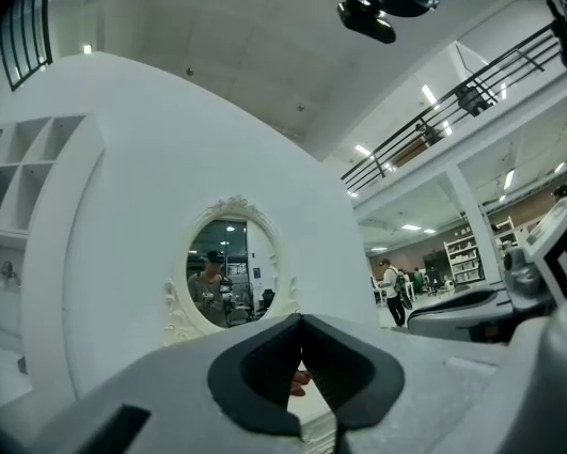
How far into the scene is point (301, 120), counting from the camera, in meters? About 4.450 m
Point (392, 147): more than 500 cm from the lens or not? No
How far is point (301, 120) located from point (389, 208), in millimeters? About 3641 mm
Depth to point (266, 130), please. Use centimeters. About 129.2 cm
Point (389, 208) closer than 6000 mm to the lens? Yes
